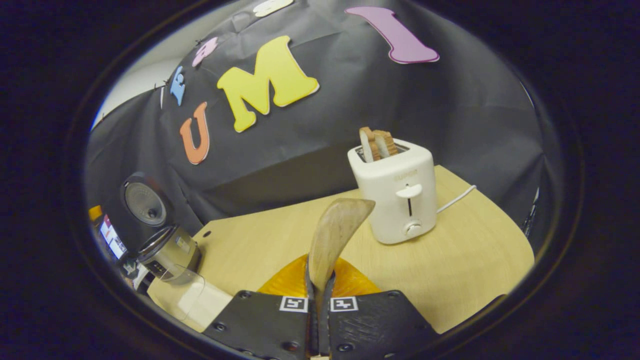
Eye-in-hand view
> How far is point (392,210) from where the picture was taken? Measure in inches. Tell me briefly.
It's about 8.9 in away.
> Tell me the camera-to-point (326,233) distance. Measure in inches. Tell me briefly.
I'd say 3.6 in.
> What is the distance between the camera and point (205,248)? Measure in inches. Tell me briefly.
Maybe 20.0 in.
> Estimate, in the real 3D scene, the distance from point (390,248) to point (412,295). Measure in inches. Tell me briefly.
Best guess: 4.6 in.
